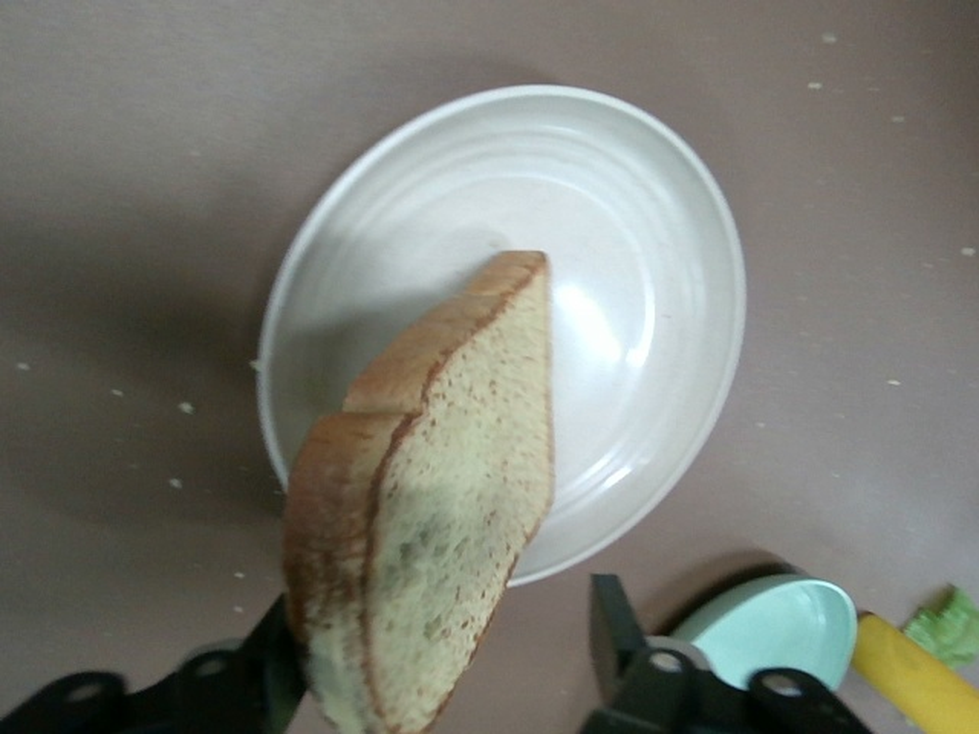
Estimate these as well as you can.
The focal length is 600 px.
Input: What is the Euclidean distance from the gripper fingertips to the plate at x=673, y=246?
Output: 16.4 centimetres
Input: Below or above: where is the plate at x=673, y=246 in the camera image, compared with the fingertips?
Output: above
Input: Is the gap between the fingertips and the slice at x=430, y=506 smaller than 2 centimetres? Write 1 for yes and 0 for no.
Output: 0
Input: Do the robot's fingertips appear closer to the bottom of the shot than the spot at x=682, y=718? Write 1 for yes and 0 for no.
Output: 0
